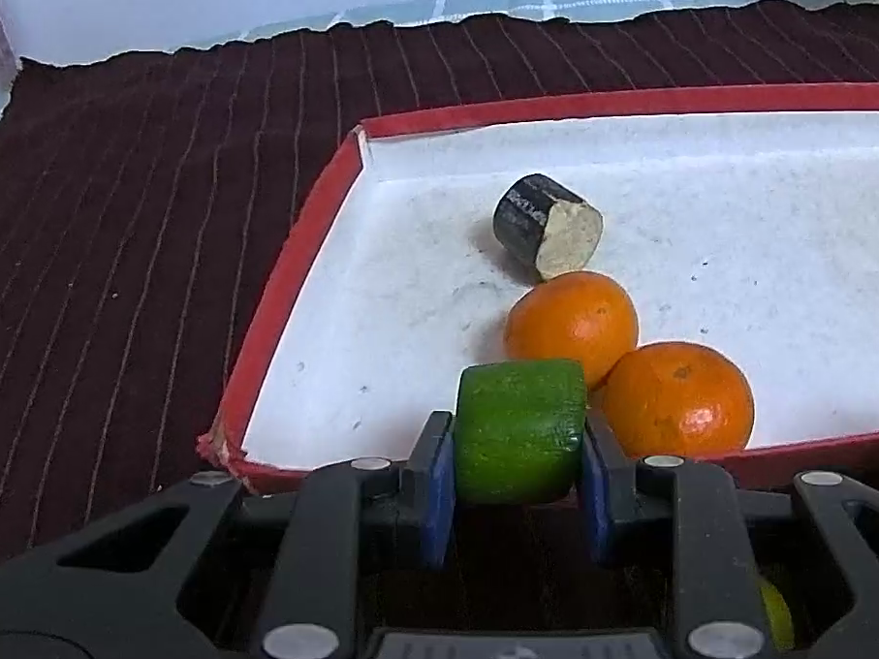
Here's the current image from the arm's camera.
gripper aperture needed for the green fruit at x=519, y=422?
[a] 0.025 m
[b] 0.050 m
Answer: a
